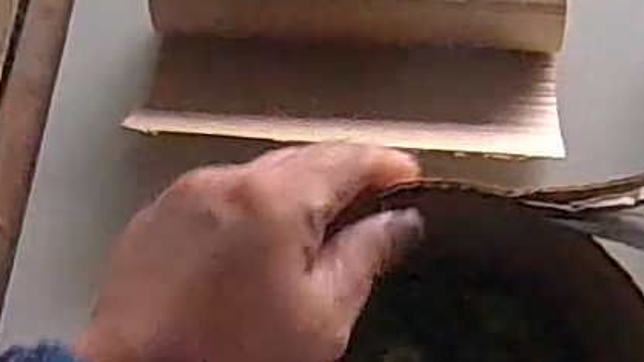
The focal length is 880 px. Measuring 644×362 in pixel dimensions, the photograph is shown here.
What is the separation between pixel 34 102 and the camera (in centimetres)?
91.8

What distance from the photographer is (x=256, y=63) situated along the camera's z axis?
880 millimetres

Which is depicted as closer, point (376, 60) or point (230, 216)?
point (230, 216)

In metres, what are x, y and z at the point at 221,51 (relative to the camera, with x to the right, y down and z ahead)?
(-0.100, -0.129, 0.878)

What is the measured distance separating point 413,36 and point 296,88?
0.127 meters

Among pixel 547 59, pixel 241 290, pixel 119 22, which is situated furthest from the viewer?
pixel 119 22

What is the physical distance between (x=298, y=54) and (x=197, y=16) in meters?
0.106

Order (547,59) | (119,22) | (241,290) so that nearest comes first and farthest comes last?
(241,290) < (547,59) < (119,22)

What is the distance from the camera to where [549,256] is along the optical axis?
0.361 meters

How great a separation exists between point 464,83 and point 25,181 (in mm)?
445

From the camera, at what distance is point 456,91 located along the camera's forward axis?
864 millimetres

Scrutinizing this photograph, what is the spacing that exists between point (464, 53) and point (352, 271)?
1.994ft

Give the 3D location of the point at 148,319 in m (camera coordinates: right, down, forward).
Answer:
(-0.049, 0.039, 0.254)

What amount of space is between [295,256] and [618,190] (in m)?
0.116

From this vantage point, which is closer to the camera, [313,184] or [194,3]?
[313,184]

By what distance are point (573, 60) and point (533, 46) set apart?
0.105 metres

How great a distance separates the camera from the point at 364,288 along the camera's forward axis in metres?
0.285

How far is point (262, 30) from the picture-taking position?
2.879 ft

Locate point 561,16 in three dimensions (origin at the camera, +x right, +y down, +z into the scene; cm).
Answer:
(22.5, -15.5, 81.9)

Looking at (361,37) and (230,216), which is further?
(361,37)

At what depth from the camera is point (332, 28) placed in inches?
34.47

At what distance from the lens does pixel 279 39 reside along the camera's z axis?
0.878 metres

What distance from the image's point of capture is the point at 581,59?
91.9cm
